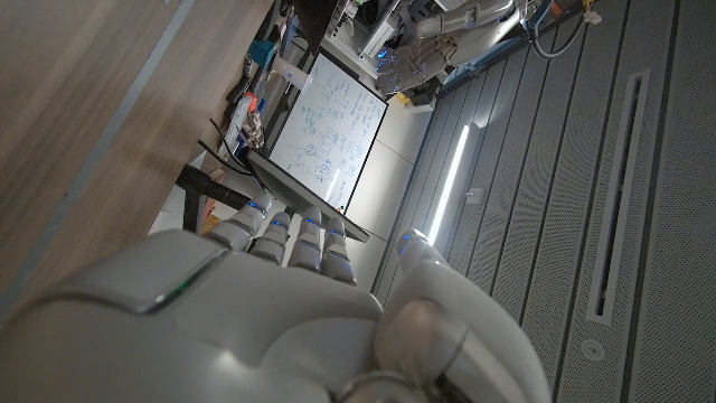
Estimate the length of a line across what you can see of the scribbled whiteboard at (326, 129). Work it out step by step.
Real size ≈ 76.6 cm
Edge pixels: (291, 113), (369, 150)
Size in the image = √((369 − 291)² + (150 − 113)²) = 86 px
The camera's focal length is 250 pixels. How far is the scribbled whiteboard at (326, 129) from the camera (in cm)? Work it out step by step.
Distance from the camera = focal length × real size / size in the image = 250 × 76.6 / 86 = 222.7 cm
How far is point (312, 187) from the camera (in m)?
2.155
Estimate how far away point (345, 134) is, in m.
2.296
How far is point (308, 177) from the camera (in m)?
2.145
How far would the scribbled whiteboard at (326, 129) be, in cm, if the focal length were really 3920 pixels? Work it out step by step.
Distance from the camera = focal length × real size / size in the image = 3920 × 76.6 / 86 = 3491.5 cm
